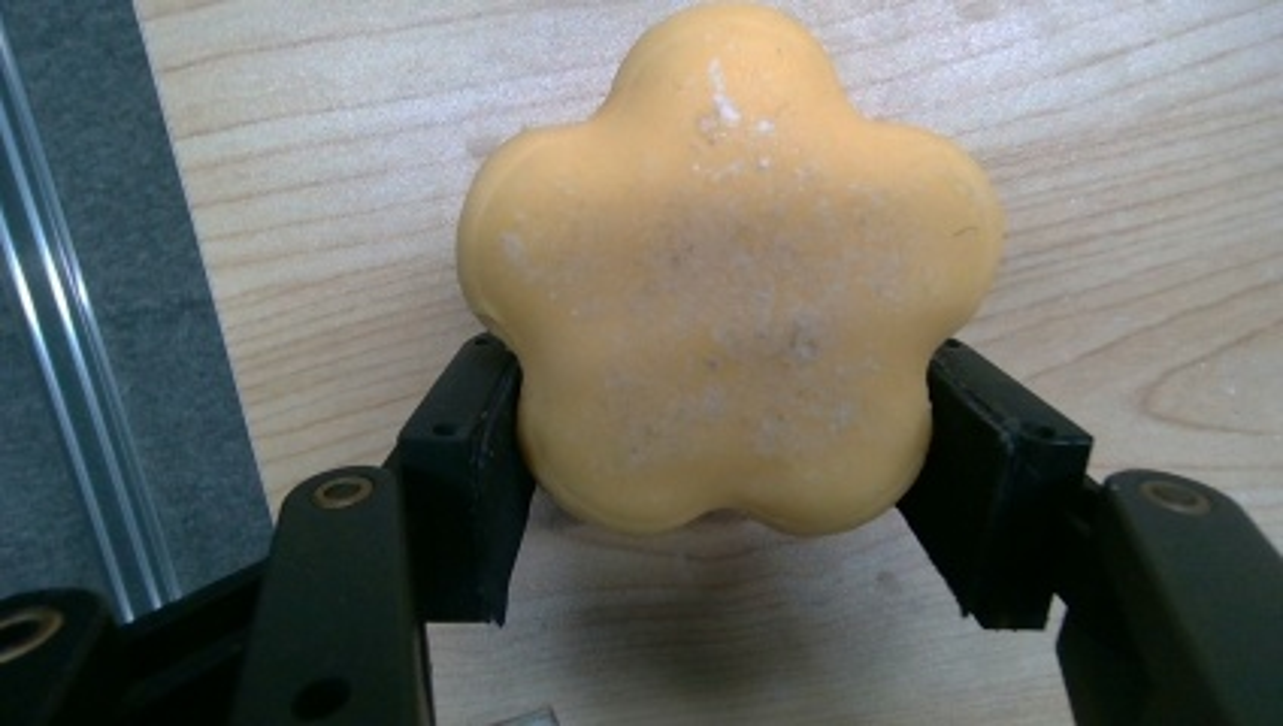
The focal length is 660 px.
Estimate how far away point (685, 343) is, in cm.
7.3
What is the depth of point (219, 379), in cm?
80.3
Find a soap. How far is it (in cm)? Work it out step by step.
Location: (730, 279)
Edge pixels: (516, 137), (924, 454)
Span in the image = √((924 − 516)² + (454 − 137)²) = 517 px
Physical span ≈ 6.0 cm
Distance = focal length × physical span ÷ span in the image = 660 × 6.0 ÷ 517 = 7.7 cm
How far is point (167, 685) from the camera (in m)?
0.062
